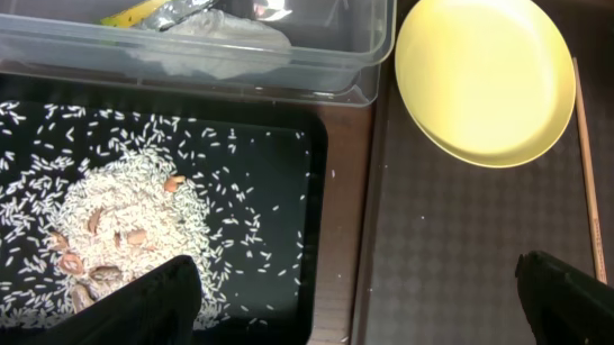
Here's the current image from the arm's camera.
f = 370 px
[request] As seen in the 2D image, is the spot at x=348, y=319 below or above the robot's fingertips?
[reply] The spot at x=348, y=319 appears below the robot's fingertips in the 2D image.
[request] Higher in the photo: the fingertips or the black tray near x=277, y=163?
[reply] The black tray near x=277, y=163 is higher in the photo.
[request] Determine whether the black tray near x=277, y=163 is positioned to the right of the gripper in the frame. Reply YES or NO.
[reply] NO.
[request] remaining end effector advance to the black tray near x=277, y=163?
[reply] About 203 mm, forward only.
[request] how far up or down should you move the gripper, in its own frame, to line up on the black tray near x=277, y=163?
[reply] You'd move 81 mm down.
